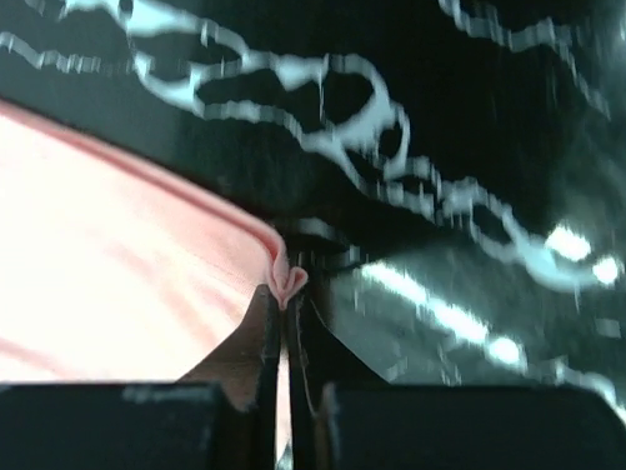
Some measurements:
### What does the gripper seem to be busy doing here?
Gripping the corner of a cloth

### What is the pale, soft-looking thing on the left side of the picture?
A piece of pink fabric

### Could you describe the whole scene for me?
A dark two-fingered gripper reaches in from the bottom and pinches the corner of a pale pink cloth. The cloth lies on a dark, glossy surface with a pale, web-like pattern. Bright lights reflect off the surface on the right.

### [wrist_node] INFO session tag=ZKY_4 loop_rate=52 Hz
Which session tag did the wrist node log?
ZKY_4

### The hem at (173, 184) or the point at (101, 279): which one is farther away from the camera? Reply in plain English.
The point at (101, 279) sits farther back.

